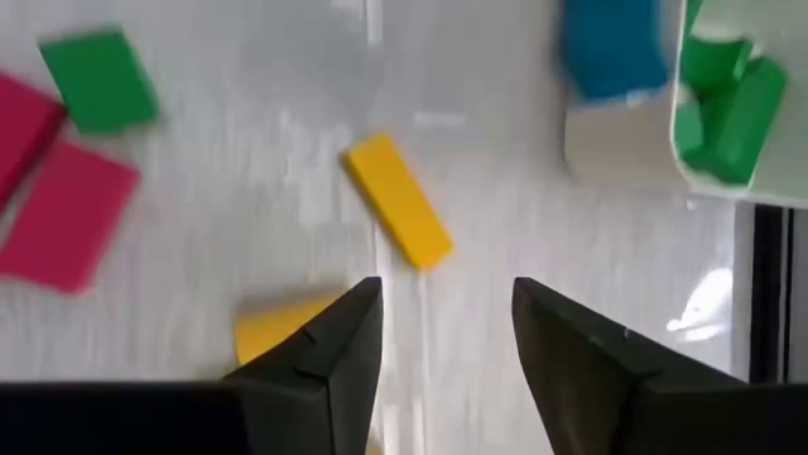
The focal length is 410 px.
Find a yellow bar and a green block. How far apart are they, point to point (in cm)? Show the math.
Yellow bar: pixel (398, 202), depth ≈ 21.6 cm
Green block: pixel (99, 81), depth ≈ 16.8 cm
Difference across the image ≈ 13.1 cm
Depth difference = 21.6 - 16.8 = 4.8 cm
Distance = sqrt(difference across the image^2 + depth difference^2) = sqrt(13.1^2 + 4.8^2) = 14.0 cm
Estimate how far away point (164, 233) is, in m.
0.196
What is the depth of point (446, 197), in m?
0.241
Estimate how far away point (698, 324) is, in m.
0.311
